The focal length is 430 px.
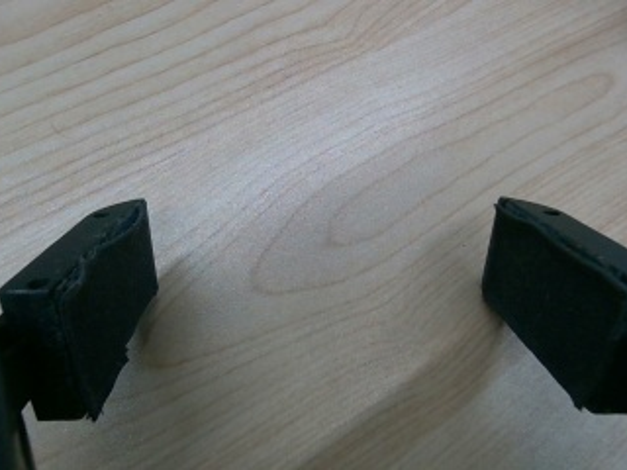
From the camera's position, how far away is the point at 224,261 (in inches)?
4.05

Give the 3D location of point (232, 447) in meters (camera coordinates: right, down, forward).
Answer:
(-0.017, 0.044, 0.086)

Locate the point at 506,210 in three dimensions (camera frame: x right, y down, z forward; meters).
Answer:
(0.036, -0.005, 0.082)

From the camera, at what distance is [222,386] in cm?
9.1

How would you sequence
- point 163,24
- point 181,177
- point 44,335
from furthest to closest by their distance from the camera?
point 163,24, point 181,177, point 44,335

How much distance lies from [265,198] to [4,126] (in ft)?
0.255

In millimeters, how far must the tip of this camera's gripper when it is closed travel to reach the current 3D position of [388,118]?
41

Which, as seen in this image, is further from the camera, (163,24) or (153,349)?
(163,24)

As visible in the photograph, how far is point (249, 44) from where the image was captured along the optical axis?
133mm

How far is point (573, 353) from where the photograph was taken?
6.9cm

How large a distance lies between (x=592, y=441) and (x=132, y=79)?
14.8 cm

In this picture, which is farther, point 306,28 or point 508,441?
point 306,28

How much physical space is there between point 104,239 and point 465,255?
0.082 m

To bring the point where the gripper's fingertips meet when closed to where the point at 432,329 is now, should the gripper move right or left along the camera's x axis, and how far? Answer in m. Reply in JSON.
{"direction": "right", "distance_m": 0.023}

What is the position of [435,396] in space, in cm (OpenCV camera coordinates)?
(2.6, 3.5, 9.3)

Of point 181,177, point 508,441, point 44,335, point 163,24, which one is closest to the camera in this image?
point 44,335

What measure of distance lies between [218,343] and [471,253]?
65mm

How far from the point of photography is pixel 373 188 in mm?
114

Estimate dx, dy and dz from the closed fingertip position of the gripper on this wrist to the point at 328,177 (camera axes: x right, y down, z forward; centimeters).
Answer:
(0.0, -1.7, 0.2)

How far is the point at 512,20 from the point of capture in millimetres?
144

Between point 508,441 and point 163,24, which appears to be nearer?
point 508,441

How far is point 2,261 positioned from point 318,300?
77 millimetres

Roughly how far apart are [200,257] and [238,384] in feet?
0.103

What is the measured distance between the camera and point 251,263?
0.103m

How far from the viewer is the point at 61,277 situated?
0.061 m

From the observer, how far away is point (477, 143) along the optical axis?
12.2 cm

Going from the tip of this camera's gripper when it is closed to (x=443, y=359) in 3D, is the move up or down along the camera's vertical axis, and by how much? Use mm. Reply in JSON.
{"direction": "down", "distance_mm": 26}
